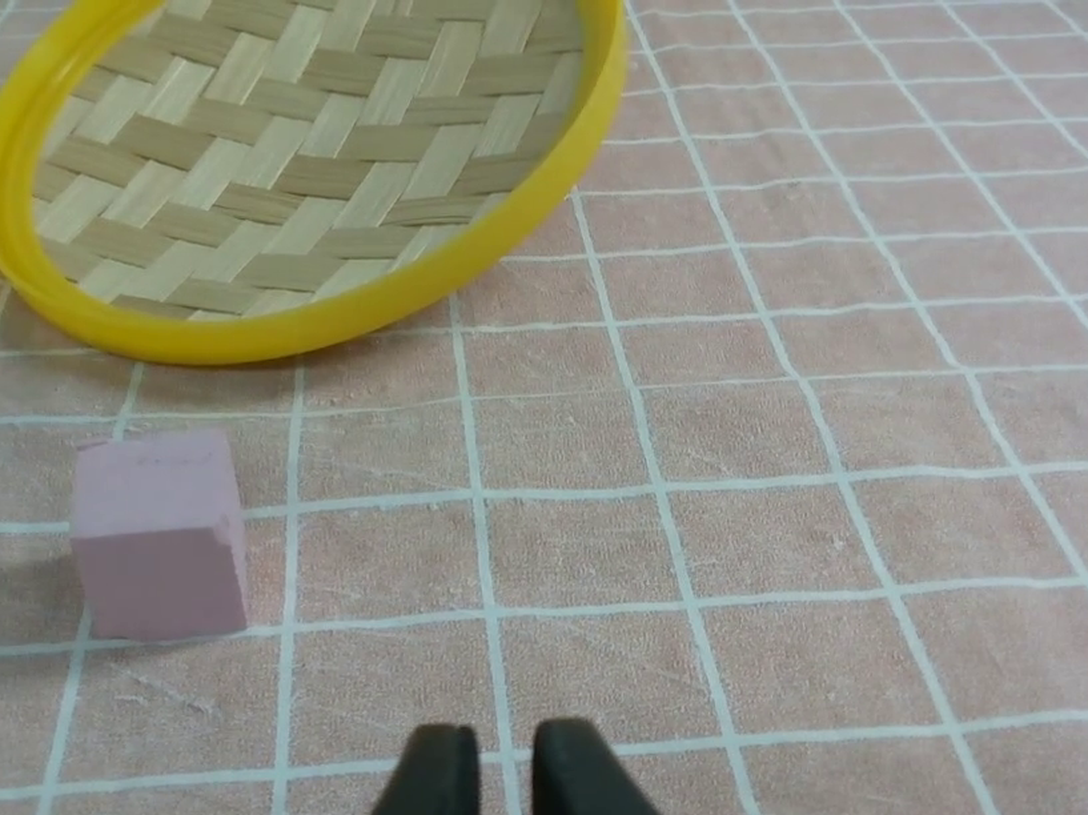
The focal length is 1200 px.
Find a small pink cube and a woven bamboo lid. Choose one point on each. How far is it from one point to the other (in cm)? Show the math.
Small pink cube: at (156, 504), depth ≈ 26.5 cm
Woven bamboo lid: at (293, 137), depth ≈ 42.3 cm
Gap across the image ≈ 12.8 cm
Depth gap = 42.3 − 26.5 = 15.8 cm
Total distance = √(gap across the image² + depth gap²) = √(12.8² + 15.8²) = 20.3 cm
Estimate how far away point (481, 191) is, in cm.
36.9
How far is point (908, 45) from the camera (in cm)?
51.5
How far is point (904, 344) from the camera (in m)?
0.357
